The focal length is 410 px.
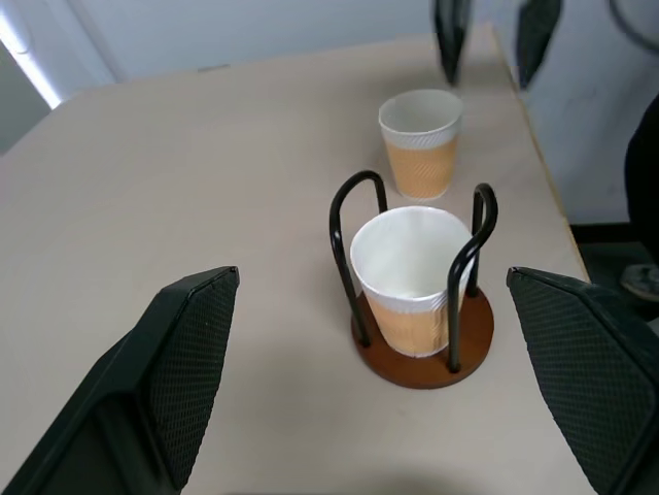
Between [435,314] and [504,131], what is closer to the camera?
[435,314]

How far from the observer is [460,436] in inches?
10.01

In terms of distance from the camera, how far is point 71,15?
81.3 centimetres

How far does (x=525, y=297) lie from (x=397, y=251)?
0.18 metres

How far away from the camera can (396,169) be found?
38.3 cm

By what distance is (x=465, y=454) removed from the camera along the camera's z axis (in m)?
0.25

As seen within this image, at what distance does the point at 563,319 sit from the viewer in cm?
8.0

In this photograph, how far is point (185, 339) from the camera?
7.2 centimetres

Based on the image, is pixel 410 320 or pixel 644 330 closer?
pixel 644 330

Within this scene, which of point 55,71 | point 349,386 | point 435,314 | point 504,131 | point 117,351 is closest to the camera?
point 117,351

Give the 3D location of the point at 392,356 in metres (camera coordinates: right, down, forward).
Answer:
(0.046, 0.076, 0.290)

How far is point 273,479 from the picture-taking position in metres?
0.26

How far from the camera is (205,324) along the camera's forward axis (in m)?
0.08

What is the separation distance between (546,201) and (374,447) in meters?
0.26

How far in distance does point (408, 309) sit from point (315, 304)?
127 millimetres

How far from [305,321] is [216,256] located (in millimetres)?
127

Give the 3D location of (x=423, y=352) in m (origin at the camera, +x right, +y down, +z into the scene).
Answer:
(0.065, 0.070, 0.277)

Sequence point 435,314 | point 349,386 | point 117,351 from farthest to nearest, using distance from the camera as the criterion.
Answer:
1. point 349,386
2. point 435,314
3. point 117,351

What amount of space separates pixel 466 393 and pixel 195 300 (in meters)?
0.24

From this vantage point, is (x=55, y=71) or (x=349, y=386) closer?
(x=349, y=386)

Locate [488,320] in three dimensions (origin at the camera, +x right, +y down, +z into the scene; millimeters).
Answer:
(115, 51, 291)

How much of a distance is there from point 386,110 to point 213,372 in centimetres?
32.3

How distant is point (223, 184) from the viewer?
47.7 centimetres
